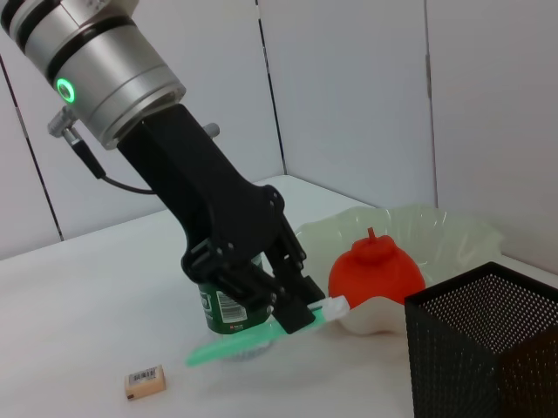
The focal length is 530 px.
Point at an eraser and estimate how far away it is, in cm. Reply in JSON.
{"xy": [144, 383], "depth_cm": 44.2}
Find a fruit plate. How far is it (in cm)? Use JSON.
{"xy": [448, 244], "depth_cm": 55.4}
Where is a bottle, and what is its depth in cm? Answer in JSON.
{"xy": [227, 318], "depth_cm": 45.4}
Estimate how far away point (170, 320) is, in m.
0.559
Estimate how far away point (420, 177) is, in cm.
65.2
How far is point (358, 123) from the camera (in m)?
0.733
